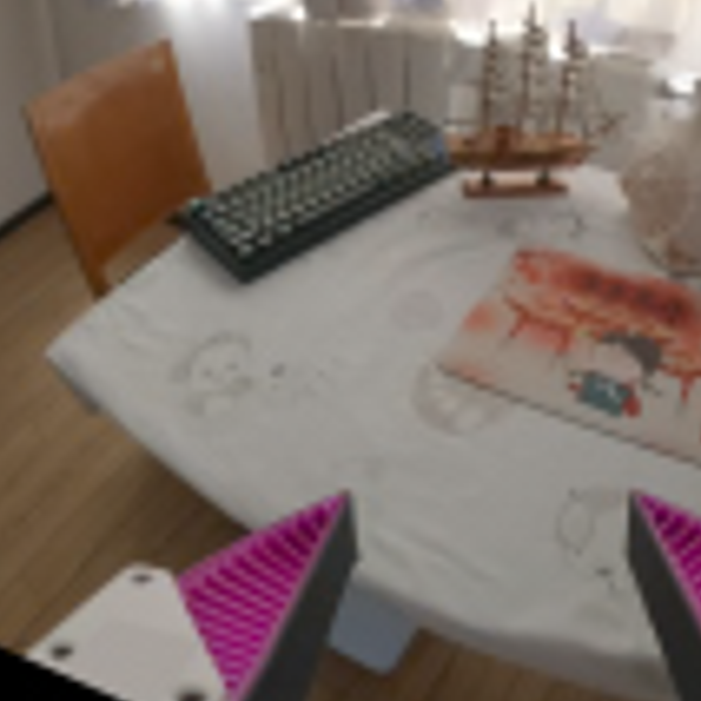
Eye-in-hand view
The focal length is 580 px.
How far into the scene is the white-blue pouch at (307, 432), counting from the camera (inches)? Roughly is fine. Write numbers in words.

not in the image

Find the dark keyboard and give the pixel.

(314, 188)

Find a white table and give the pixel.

(353, 373)

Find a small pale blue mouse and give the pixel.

no small pale blue mouse in view

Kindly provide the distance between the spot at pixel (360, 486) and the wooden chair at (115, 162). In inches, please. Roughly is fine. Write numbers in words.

thirty-four inches

